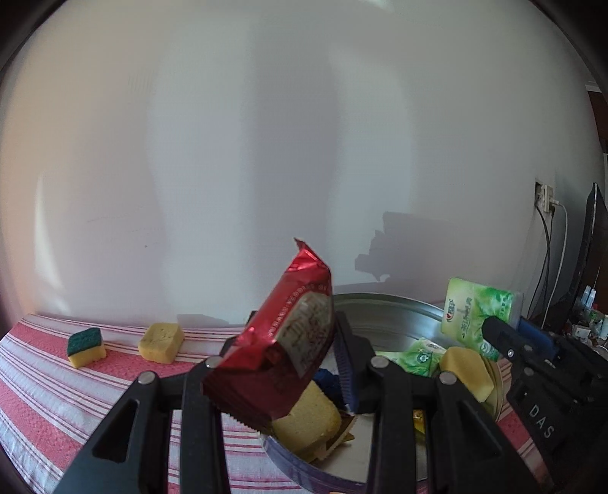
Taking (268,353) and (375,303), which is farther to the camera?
(375,303)

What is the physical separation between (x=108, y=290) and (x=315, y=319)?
14.33 inches

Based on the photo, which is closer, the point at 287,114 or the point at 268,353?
the point at 268,353

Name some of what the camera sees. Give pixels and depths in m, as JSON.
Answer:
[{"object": "red snack packet", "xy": [281, 350], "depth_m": 0.073}]

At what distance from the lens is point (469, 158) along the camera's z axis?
0.289m

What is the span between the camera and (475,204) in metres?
0.323

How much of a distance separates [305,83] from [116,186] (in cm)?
28.4

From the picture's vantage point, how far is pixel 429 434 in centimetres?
5.4

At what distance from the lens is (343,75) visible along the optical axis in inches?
8.86

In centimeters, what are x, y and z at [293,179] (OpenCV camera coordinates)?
(-0.6, -10.4, 27.0)

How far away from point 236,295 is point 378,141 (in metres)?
0.286

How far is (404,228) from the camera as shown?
31.5 cm

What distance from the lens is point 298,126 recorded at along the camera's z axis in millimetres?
246

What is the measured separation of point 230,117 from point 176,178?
100 mm

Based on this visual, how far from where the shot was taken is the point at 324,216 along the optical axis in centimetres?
29.2

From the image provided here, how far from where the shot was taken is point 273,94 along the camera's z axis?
226 millimetres

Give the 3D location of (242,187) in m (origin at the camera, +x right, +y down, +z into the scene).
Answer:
(-0.067, -0.094, 0.264)

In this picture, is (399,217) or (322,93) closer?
(322,93)
